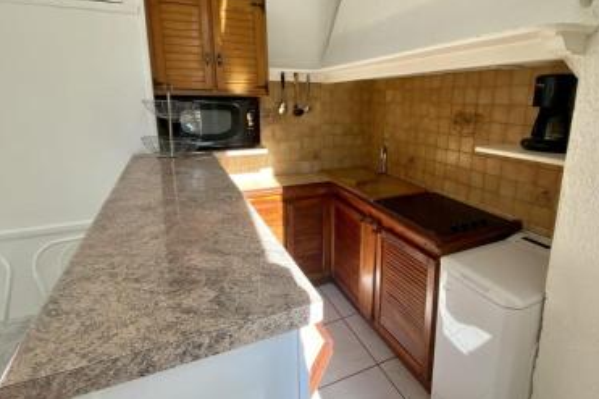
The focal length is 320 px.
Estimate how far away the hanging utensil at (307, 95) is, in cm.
254.7
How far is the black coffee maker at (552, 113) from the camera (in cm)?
121.6
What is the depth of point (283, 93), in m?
2.436
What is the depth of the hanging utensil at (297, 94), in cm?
250.8
